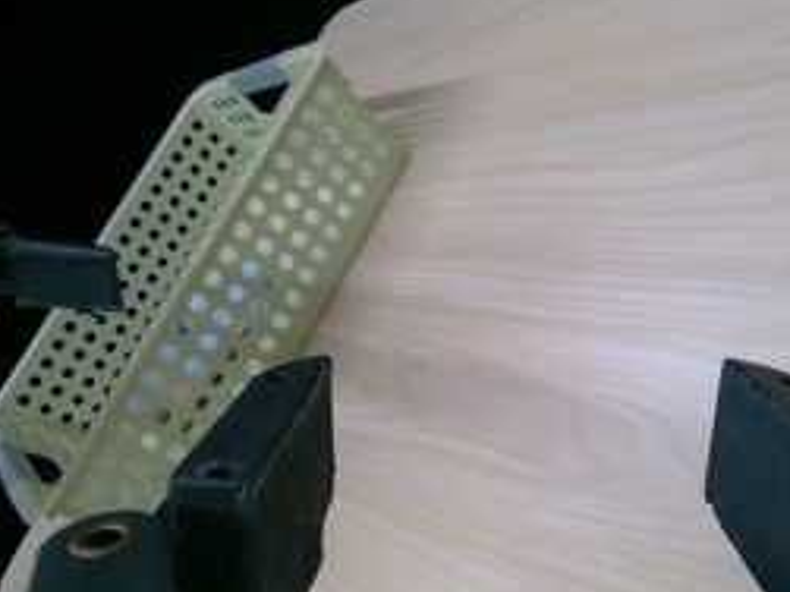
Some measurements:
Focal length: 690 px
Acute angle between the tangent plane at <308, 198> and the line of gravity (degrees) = 2
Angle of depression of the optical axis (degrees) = 32
